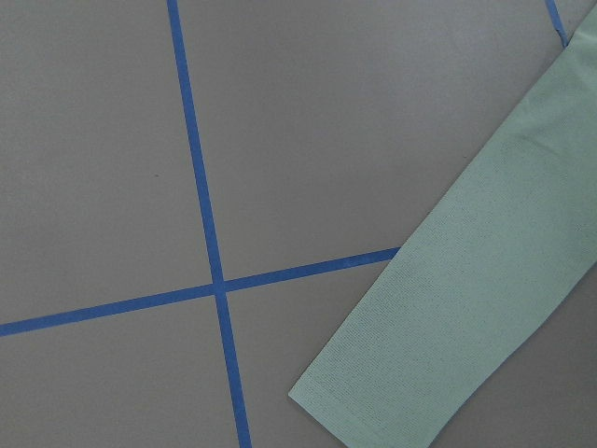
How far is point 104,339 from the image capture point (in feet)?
1.226

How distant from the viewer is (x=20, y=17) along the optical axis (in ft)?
1.391

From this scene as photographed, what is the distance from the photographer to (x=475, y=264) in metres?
0.408

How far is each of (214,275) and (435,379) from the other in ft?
0.714

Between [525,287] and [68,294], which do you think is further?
[525,287]

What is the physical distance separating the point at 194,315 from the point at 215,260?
51 millimetres

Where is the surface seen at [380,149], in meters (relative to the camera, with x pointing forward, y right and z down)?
(0.423, 0.079, -0.075)

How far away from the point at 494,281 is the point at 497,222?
0.057 m

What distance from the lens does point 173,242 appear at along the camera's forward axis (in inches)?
15.48

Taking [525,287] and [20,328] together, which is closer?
[20,328]

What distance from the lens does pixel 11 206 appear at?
0.389 metres

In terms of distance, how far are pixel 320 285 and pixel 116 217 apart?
19.5 cm

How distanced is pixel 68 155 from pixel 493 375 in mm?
438

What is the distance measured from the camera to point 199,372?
374 millimetres

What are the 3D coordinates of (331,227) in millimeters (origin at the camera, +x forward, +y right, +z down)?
(406, 31, 1)

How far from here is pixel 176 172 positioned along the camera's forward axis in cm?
40.5

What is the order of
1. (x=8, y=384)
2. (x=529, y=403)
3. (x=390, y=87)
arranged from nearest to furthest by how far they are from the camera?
(x=8, y=384)
(x=529, y=403)
(x=390, y=87)

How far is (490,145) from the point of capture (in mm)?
431

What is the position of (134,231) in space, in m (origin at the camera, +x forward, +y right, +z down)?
(0.392, -0.148, 0.005)

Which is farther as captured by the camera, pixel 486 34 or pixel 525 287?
pixel 486 34

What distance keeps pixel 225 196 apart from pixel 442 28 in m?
0.288

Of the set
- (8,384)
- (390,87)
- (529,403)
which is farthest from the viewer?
(390,87)

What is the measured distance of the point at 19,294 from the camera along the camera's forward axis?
0.376 meters
